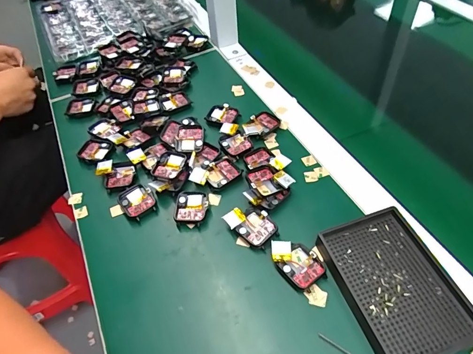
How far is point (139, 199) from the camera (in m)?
0.411
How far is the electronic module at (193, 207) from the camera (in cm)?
40.6
